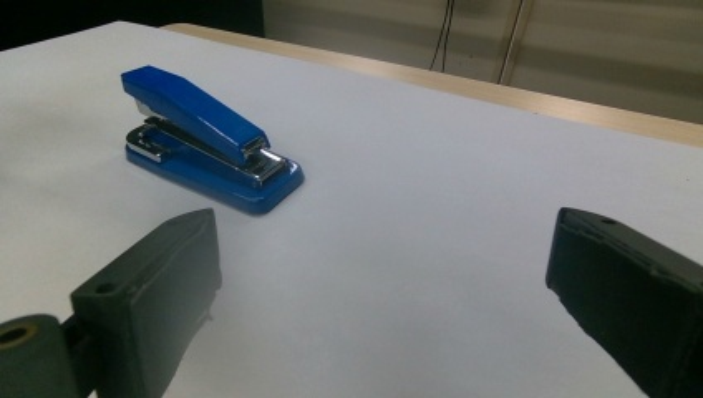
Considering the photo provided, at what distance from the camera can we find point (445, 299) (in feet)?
0.565

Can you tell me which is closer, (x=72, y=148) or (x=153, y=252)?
(x=153, y=252)

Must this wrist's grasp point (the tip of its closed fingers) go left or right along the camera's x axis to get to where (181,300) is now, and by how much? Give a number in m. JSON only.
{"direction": "left", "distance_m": 0.044}

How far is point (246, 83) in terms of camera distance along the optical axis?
1.197 feet

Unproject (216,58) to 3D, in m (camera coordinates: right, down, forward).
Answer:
(-0.157, -0.163, 0.419)

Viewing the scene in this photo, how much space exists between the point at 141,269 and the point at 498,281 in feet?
0.537

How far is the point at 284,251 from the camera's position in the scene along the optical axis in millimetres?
195

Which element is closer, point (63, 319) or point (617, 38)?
point (63, 319)

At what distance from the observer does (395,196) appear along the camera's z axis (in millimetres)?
231

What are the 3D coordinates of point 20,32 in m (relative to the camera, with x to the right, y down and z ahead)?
(-0.639, -0.322, 0.696)

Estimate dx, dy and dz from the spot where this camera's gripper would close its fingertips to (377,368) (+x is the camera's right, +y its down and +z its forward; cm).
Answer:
(0.2, 6.3, 3.5)

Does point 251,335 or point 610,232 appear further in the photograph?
point 251,335

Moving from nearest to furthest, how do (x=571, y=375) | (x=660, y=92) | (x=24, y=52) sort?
1. (x=571, y=375)
2. (x=24, y=52)
3. (x=660, y=92)

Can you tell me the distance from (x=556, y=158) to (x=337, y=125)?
0.555ft

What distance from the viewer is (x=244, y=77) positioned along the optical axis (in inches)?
14.85

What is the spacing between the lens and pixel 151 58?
16.46 inches

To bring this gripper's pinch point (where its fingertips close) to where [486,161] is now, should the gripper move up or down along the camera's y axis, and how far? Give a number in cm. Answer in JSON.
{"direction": "up", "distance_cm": 3.3}

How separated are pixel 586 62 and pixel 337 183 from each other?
4.381ft

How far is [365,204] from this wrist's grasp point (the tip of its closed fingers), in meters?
0.112

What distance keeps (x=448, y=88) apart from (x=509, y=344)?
321 mm

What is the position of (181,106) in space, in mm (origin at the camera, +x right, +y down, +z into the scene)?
(-104, -56, 221)

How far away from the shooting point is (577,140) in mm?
285

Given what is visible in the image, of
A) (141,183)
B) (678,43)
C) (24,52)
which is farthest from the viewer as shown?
(678,43)

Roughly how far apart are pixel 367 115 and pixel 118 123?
21.0cm

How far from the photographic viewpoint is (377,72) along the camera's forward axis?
45.1cm

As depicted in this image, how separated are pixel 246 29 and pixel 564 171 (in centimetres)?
120.9

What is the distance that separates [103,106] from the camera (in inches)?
12.82
